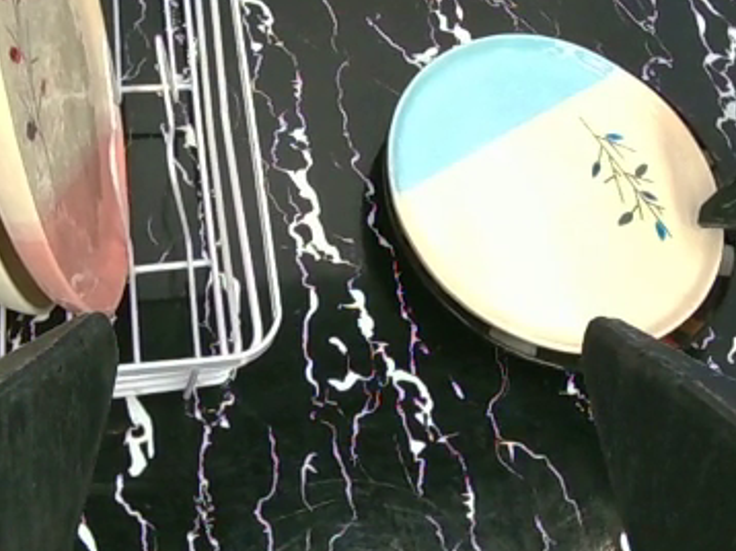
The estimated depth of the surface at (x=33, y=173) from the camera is 10.5 in.
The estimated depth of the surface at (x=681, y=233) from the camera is 18.6 in.
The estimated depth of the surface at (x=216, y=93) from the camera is 18.9 in.
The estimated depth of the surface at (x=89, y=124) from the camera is 14.4 in.
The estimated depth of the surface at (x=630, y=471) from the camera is 5.0 in.
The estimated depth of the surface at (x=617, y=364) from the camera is 5.2 in.
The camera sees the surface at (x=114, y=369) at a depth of 5.8 in.
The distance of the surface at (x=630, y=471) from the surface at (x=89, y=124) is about 12.2 in.
